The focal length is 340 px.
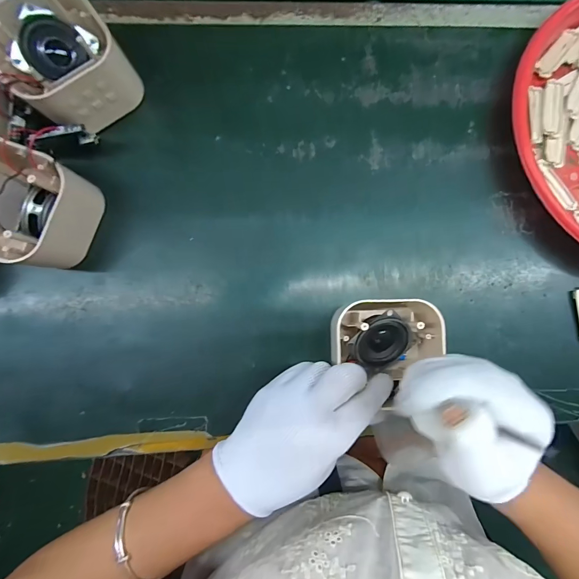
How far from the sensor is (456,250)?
1.068 ft

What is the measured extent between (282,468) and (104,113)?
0.339 meters

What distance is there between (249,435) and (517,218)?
32.9cm

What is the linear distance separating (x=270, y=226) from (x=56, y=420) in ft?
0.861

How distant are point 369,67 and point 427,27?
0.251ft

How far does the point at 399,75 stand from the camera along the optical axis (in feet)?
1.107

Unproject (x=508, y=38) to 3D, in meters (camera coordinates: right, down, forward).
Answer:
(0.233, -0.265, 0.335)

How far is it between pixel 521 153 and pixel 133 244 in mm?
377

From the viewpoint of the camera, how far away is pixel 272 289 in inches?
12.94

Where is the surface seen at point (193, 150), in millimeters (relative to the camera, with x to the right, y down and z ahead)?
(-90, -134, 336)

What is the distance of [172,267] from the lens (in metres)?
0.333

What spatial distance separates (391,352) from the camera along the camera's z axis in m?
0.293

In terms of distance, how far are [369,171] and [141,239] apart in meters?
0.232

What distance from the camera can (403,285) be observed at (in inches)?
12.76

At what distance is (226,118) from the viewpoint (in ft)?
1.107

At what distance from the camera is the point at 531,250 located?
0.324m

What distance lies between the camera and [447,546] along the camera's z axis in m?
0.212

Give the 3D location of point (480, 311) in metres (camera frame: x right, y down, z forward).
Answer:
(0.192, 0.022, 0.319)
